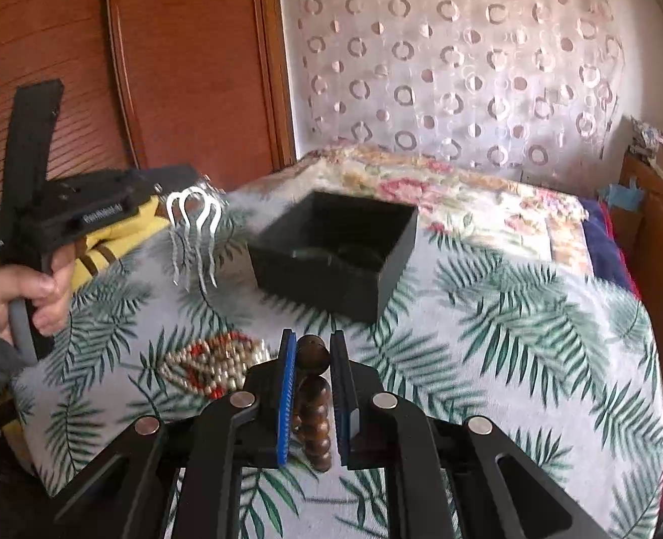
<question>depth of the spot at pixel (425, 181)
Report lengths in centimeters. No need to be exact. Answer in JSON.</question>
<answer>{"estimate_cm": 124}</answer>
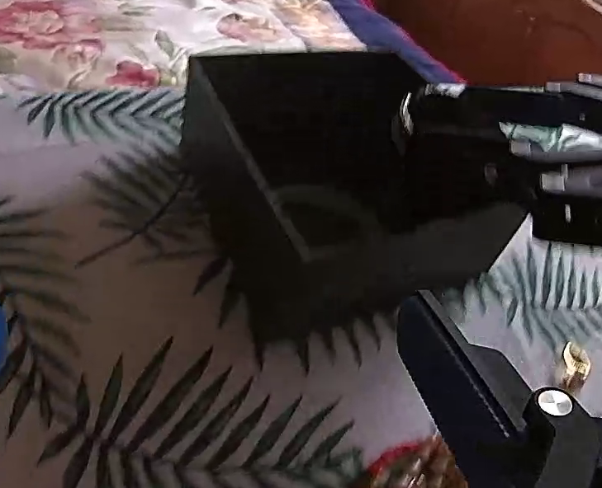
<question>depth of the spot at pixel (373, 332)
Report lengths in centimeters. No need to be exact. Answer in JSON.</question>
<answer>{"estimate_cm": 22}</answer>
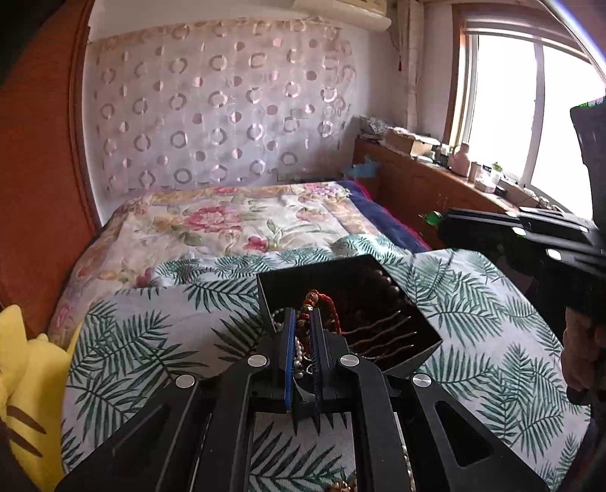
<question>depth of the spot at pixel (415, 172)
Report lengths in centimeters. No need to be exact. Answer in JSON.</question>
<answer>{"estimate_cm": 145}</answer>
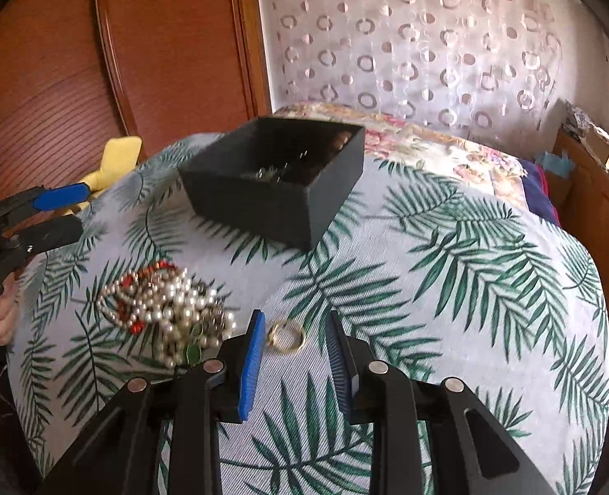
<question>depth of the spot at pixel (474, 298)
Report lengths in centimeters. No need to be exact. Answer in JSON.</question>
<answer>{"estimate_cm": 15}</answer>
